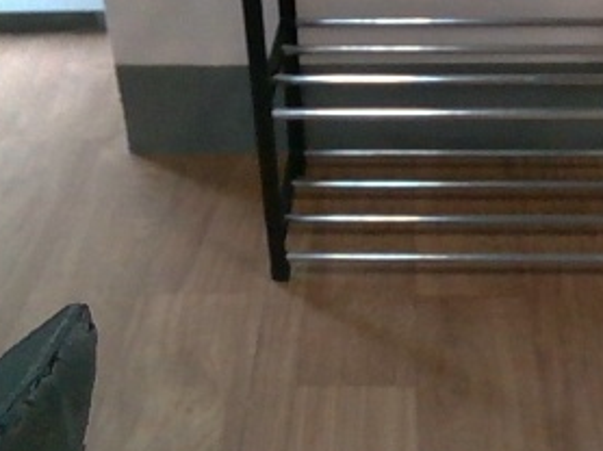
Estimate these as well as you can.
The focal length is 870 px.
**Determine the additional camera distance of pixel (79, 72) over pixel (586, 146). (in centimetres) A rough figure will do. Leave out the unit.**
28

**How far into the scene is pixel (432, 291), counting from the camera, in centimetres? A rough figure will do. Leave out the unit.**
81

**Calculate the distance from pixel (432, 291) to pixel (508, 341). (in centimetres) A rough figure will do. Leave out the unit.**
9

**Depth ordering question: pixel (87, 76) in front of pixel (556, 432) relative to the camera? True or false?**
false

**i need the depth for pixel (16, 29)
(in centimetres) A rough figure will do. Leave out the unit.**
136

